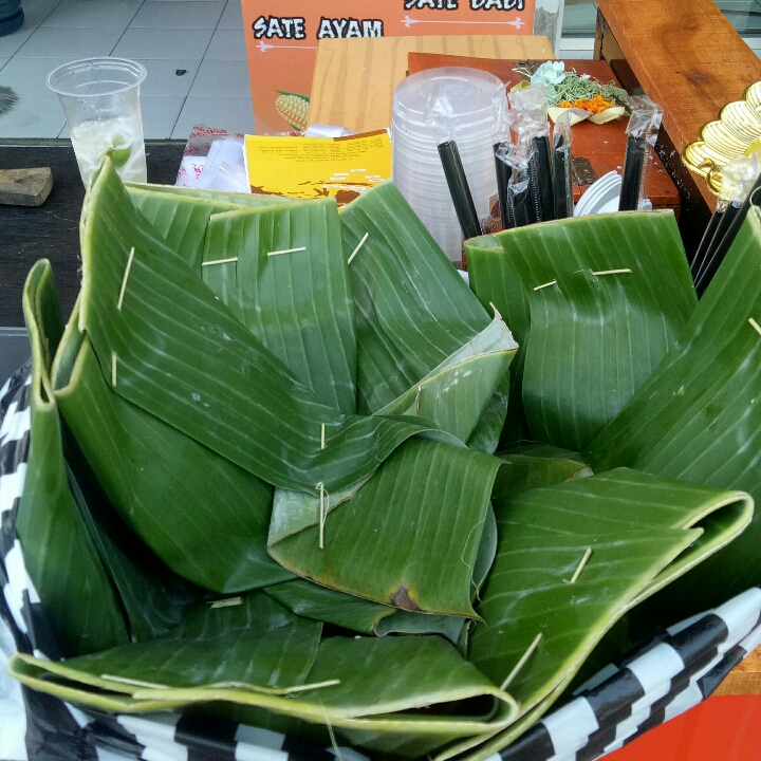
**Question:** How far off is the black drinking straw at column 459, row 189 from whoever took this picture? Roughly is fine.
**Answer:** Approx. 31 inches.

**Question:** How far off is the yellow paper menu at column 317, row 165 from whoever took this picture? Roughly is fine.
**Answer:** Approx. 41 inches.

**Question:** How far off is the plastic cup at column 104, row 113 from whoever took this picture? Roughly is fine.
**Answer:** Approx. 43 inches.

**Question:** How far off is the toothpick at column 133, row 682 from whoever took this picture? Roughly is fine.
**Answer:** Approx. 20 inches.

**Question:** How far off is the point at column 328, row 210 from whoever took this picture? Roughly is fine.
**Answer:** Approx. 28 inches.

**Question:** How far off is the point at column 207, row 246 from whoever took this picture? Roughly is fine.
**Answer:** Approx. 27 inches.

